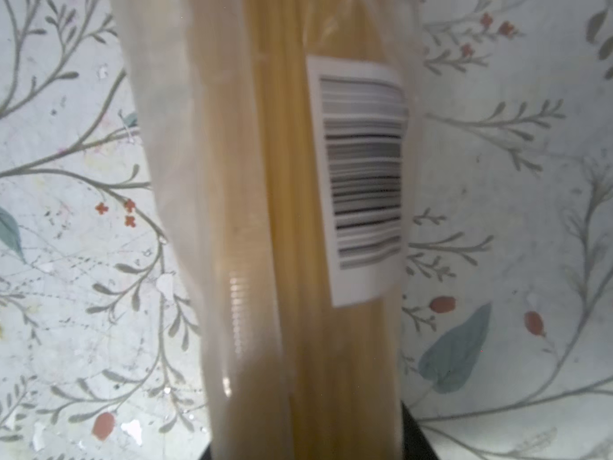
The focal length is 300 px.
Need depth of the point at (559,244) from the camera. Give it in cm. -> About 9.3 cm from the camera.
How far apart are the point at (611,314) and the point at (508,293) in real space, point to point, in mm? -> They're about 34 mm apart.
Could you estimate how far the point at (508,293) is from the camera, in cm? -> I'd say 9.6 cm.
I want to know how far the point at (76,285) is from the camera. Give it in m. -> I'd say 0.110 m.
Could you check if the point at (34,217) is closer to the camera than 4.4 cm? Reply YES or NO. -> NO
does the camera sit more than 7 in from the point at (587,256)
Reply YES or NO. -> NO
